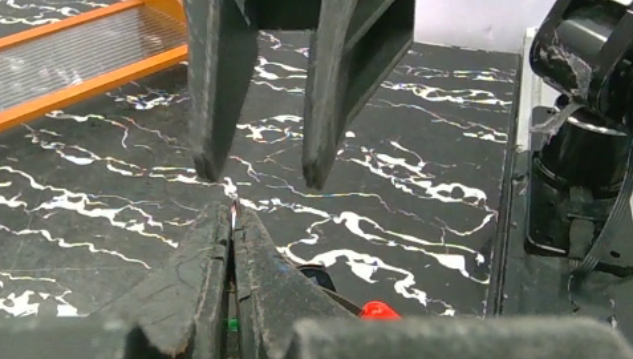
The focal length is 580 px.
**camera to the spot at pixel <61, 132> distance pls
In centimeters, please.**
about 51.1 cm

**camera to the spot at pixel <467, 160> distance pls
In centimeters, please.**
about 50.6 cm

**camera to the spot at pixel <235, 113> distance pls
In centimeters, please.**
about 17.0 cm

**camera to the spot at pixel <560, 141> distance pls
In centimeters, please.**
about 45.0 cm

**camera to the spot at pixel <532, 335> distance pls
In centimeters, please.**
about 3.5 cm

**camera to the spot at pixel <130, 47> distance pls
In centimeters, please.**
about 65.1 cm

